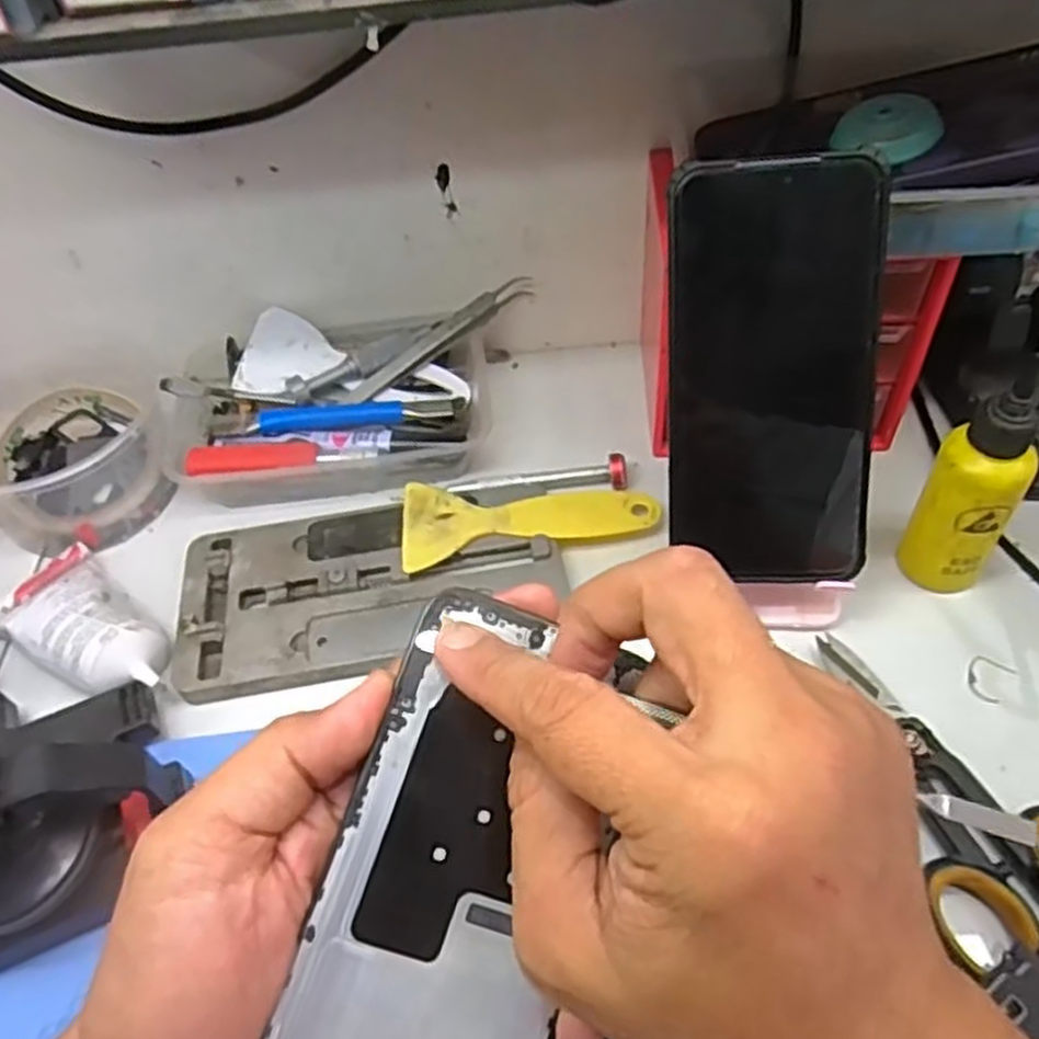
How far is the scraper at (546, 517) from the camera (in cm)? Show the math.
Opposite edges: (402, 529), (657, 529)
Physical size across the line of sight ≈ 12.5 cm
Size in pixels = 657 - 402 = 255 px
Focal length ≈ 850 px
Distance from the camera = focal length * physical size / size in pixels = 850 * 12.5 / 255 = 41.7 cm
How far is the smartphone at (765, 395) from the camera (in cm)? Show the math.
Opposite edges: (776, 159), (776, 583)
Physical size across the line of sight ≈ 16.4 cm
Size in pixels = 583 - 159 = 424 px
Distance from the camera = focal length * physical size / size in pixels = 850 * 16.4 / 424 = 32.9 cm
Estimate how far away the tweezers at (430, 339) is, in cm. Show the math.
Opposite edges: (342, 401), (530, 277)
Physical size across the line of sight ≈ 12.5 cm
Size in pixels = sqrt((530 - 342)^2 + (401 - 277)^2) = 225 px
Distance from the camera = focal length * physical size / size in pixels = 850 * 12.5 / 225 = 47.2 cm
